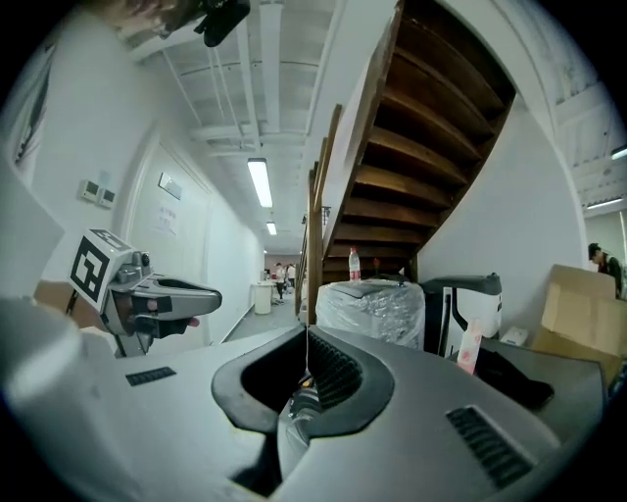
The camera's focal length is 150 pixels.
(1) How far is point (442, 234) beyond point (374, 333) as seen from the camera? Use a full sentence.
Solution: Taking point (374, 333) as the reference, point (442, 234) is farther away by 0.72 meters.
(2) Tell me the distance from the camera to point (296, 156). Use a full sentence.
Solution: Seen from the camera, point (296, 156) lies at a depth of 1.70 meters.
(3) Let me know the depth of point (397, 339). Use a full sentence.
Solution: The distance between the camera and point (397, 339) comes out to 0.61 meters.
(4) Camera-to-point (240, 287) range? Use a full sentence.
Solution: From where the picture was taken, point (240, 287) is about 2.82 meters away.
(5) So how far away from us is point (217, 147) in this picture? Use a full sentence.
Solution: The depth of point (217, 147) is 1.31 meters.
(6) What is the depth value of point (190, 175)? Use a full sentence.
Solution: In camera coordinates, point (190, 175) has a depth of 1.09 meters.
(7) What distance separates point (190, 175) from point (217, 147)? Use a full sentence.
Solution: Taking depth into account, point (190, 175) and point (217, 147) are 0.52 meters apart.
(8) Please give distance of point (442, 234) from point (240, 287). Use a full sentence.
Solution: The real-world distance between point (442, 234) and point (240, 287) is approximately 3.40 meters.
